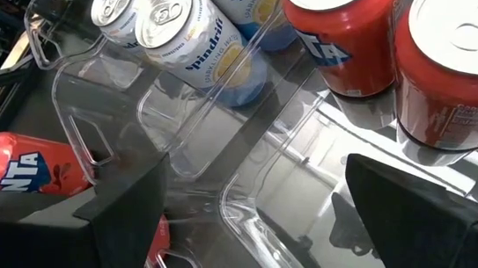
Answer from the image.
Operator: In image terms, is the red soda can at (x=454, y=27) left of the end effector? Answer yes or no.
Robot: No
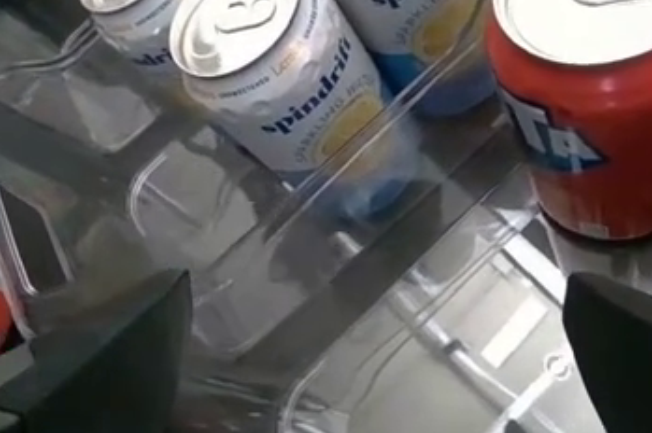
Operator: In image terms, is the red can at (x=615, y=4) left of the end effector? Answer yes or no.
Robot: No
